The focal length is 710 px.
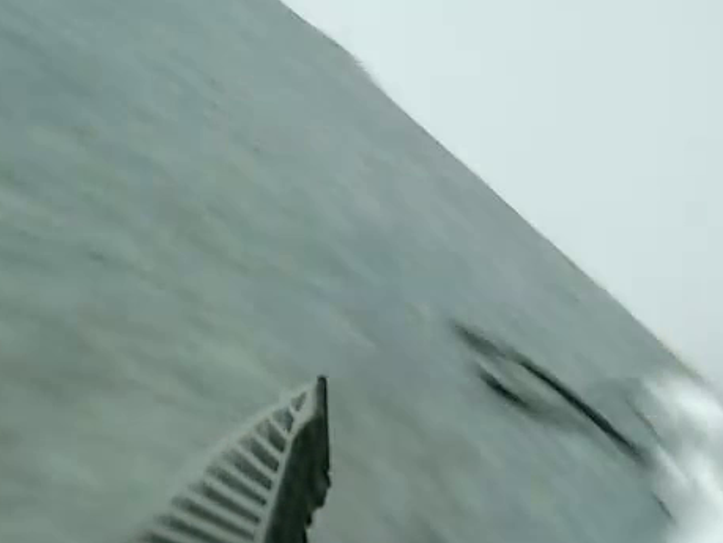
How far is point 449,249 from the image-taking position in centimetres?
37.8

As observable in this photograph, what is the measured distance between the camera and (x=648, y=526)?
1.105ft

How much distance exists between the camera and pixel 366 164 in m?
0.378

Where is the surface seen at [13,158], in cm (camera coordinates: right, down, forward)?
(-11.5, -3.8, 24.3)

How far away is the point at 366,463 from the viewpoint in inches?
10.02

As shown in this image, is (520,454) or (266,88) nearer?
(520,454)

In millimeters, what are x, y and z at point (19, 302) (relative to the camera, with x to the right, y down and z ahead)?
(-99, 9, 213)

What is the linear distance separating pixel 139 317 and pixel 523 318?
218 mm

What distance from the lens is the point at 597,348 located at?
0.414 m

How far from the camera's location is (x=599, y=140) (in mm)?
426

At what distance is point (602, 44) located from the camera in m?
0.402

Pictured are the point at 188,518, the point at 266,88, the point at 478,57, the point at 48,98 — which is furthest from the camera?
the point at 478,57

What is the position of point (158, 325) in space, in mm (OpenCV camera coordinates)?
(-66, 18, 237)

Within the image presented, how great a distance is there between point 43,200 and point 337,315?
11.5 cm

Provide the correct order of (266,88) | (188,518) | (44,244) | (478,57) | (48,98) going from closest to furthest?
(188,518), (44,244), (48,98), (266,88), (478,57)

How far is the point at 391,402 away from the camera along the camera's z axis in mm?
281

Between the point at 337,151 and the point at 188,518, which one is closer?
the point at 188,518

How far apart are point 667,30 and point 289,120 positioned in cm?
21.7

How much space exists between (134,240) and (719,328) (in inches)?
14.93

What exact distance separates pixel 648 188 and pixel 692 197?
0.027 metres

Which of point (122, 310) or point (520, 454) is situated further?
point (520, 454)

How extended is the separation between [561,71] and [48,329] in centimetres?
32.0

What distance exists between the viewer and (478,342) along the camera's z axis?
0.342 metres
